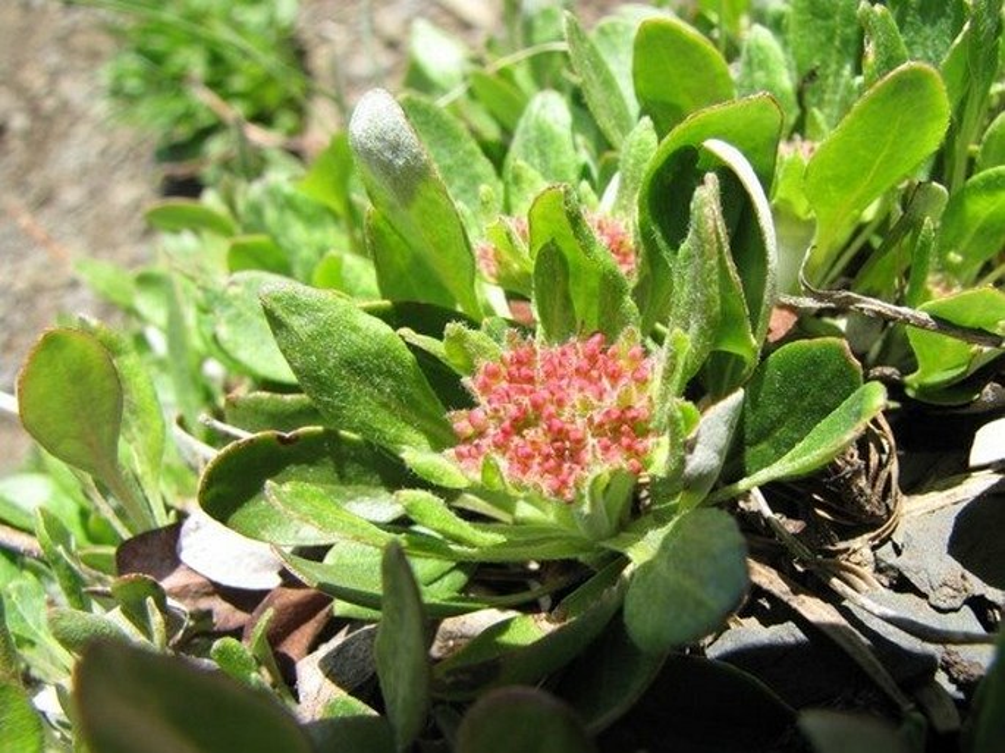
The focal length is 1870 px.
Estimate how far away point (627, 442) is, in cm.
19.0
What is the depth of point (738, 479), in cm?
19.5
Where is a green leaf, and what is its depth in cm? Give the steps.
Position in the image: (746, 203)
Edge pixels: (716, 388), (728, 103)
Size in pixels = sqrt((728 - 716)^2 + (388 - 103)^2) = 285 px
True size: about 3.0 cm
Distance from the camera = focal length * true size / size in pixels = 1870 * 3.0 / 285 = 19.7 cm
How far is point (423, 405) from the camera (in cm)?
20.5
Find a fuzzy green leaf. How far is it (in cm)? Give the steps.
Position in the image: (411, 198)
Edge pixels: (364, 96), (476, 316)
Size in pixels = sqrt((476 - 364)^2 + (316 - 96)^2) = 247 px
True size: about 2.6 cm
Distance from the camera = focal length * true size / size in pixels = 1870 * 2.6 / 247 = 19.7 cm
